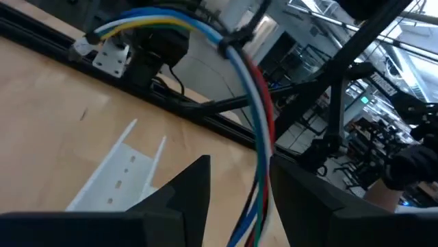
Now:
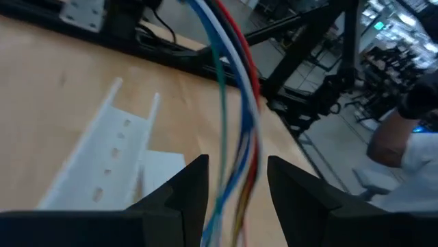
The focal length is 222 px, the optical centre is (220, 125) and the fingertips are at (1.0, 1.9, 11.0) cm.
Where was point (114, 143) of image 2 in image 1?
[121, 177]
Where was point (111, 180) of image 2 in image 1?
[112, 207]
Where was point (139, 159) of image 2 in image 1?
[142, 192]
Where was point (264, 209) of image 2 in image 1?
out of view
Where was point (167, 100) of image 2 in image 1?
[170, 143]
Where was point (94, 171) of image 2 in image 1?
[99, 199]
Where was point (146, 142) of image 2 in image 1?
[150, 178]
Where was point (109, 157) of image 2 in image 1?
[113, 188]
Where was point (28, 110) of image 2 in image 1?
[51, 138]
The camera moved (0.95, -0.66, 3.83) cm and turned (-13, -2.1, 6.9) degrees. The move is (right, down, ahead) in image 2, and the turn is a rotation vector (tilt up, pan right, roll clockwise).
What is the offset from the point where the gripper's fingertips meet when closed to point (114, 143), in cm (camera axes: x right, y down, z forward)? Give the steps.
Same point in image 1: (121, 177)
Lens distortion: small
Without the rotation = (121, 177) rotated by (13, 2.1, -6.9) degrees = (137, 136)
Parallax in x = 137 - 114 = 23 px
Pixels from centre = 137 - 220 = -83 px
Depth = (focal length * move right - pixels from centre * move ahead) / parallax = (222 * 0.95 - (-83) * 3.83) / 23 = (210.9 - (-317.89)) / 23 = 528.79 / 23 = 23.0 cm
Right of the camera = (x - centre x) * depth / focal length = (114 - 220) * 23.0 / 222 = -11.0 cm
Down from the camera = (y - centre y) * depth / focal length = (143 - 125) * 23.0 / 222 = 1.9 cm
From the fingertips = (right, down, depth) - fingertips = (-11.0, 1.9, 23.0) - (1.0, 1.9, 11.0) = (-12.0, 0.0, 12.0) cm
Between the fingers? no
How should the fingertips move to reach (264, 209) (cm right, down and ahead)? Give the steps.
Same point in image 1: out of view, so can't triangulate
Estimated depth: about 29.0 cm
Right of the camera = (x - centre x) * depth / focal length = (264 - 220) * 29.0 / 222 = 5.7 cm
Down from the camera = (y - centre y) * depth / focal length = (209 - 125) * 29.0 / 222 = 11.0 cm
From the fingertips = (right, down, depth) - fingertips = (5.7, 11.0, 29.0) - (1.0, 1.9, 11.0) = (4.7, 9.1, 18.0) cm
Between the fingers? no
